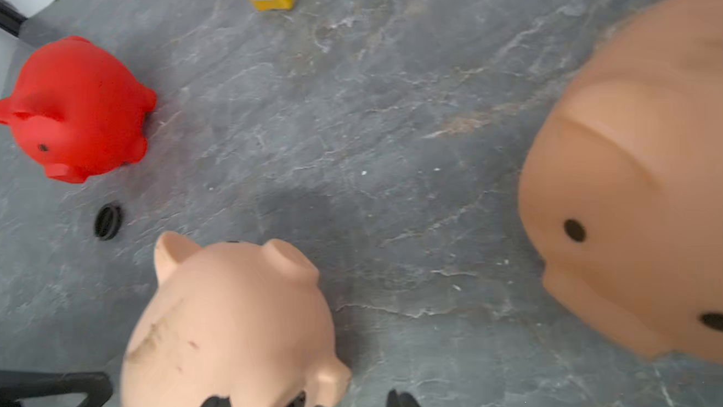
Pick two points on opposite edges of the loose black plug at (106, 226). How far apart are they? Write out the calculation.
Physical span ≈ 3.7 cm
Opposite edges: (103, 240), (113, 202)
Apparent span = √((113 - 103)² + (240 - 202)²) = 39 px
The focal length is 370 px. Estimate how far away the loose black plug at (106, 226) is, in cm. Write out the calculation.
Distance from the camera = focal length · physical span / apparent span = 370 · 3.7 / 39 = 35.1 cm
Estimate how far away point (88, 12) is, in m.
0.521
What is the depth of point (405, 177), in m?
0.233
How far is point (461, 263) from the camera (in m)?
0.204
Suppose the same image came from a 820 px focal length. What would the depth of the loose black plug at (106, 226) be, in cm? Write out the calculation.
Distance from the camera = focal length · physical span / apparent span = 820 · 3.7 / 39 = 77.8 cm
